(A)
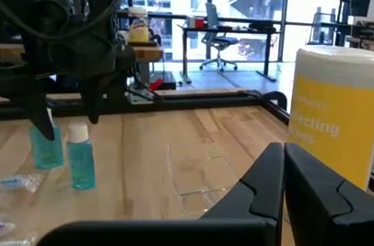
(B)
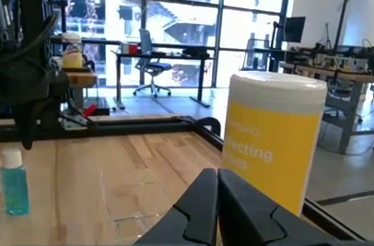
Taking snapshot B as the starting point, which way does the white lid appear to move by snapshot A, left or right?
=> right
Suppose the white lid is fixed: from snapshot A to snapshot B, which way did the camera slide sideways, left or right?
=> right
